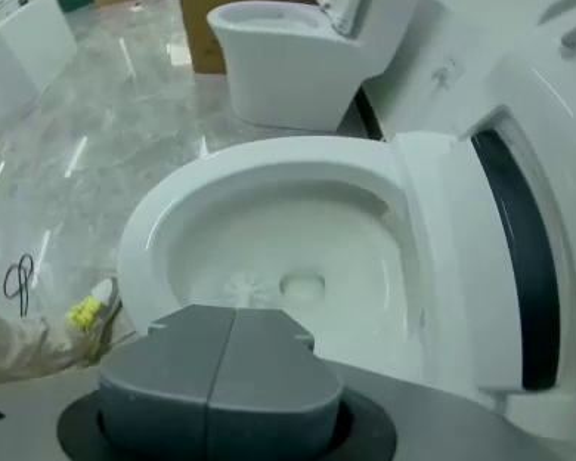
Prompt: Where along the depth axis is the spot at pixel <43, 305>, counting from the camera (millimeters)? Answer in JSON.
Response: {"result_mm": 444}

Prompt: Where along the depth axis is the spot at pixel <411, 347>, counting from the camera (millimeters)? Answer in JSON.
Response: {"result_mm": 280}

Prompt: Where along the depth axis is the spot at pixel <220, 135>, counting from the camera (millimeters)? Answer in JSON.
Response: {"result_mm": 829}

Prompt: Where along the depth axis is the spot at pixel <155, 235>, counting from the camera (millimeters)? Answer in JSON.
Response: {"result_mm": 235}

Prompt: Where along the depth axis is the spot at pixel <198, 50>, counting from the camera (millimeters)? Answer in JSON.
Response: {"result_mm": 876}

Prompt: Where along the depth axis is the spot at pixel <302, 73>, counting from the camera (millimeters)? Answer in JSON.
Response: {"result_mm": 657}

